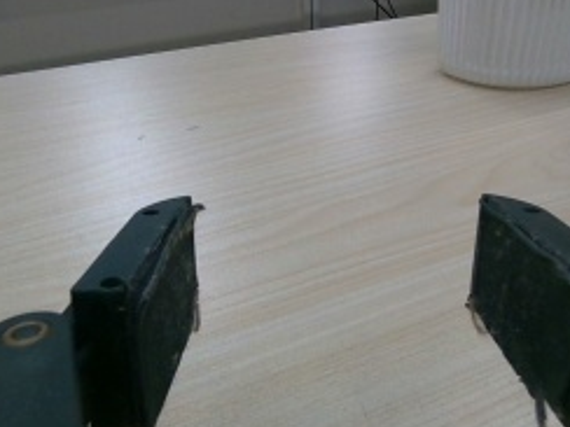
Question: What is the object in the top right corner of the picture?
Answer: A white ribbed container

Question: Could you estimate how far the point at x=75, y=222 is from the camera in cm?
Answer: 25.5

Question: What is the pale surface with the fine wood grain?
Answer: It looks like a tabletop.

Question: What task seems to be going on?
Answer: No clear task is under way, as the gripper is open with nothing between its jaws.

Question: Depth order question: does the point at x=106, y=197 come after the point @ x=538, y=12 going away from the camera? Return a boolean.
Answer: False

